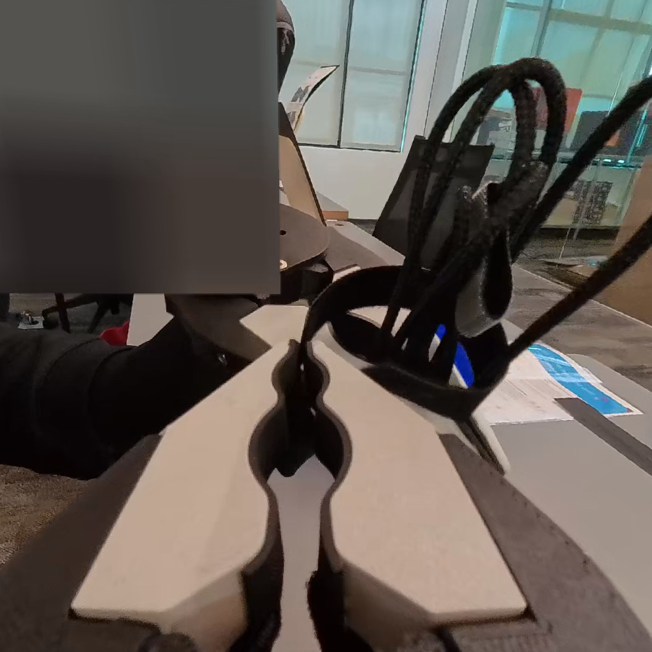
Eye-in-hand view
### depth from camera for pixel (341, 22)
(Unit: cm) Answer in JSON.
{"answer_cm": 492.9}

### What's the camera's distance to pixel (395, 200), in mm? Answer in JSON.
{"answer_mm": 1941}

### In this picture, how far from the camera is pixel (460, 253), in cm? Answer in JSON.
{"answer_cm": 12.2}

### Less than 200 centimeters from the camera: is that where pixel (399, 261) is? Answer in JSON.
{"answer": true}

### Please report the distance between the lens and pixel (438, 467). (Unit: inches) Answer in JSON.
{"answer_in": 3.4}

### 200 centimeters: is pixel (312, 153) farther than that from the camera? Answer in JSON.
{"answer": true}

